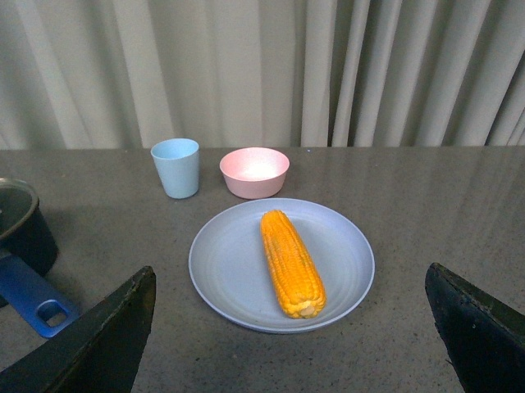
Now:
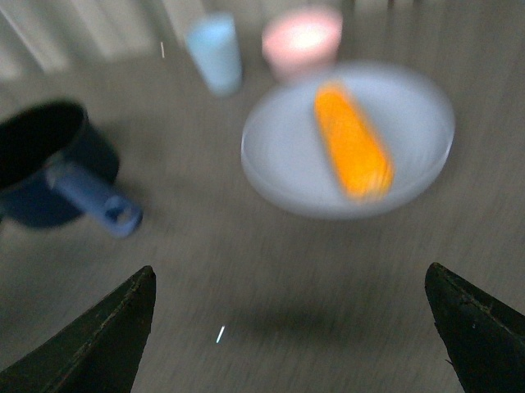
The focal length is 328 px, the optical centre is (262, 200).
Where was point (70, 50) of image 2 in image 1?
[31, 136]
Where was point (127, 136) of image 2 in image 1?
[71, 227]
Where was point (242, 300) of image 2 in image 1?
out of view
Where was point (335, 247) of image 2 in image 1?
[269, 366]
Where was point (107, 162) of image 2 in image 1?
[44, 251]
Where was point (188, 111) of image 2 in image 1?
[140, 213]
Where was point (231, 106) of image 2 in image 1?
[183, 216]
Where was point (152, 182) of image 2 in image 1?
[88, 278]
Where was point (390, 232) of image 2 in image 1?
[321, 354]
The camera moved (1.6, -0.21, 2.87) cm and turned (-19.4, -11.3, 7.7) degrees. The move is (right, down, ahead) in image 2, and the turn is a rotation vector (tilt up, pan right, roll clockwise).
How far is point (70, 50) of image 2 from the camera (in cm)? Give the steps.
Match in image 1: (31, 136)
Lens distortion: small
Corrected for the turn = (31, 136) rotated by (19.4, 11.3, -7.7) degrees = (85, 53)
Disparity in x = 85 - 70 = 15 px
Pixels from centre = 85 - 262 = -177 px
Depth = (focal length * move right - pixels from centre * move ahead) / disparity = (328 * 1.6 - (-177) * 2.87) / 15 = (524.8 - (-507.99)) / 15 = 1032.79 / 15 = 68.9 cm
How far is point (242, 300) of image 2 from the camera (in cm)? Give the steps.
Match in image 1: out of view, so can't triangulate
Estimated depth ≈ 28.8 cm
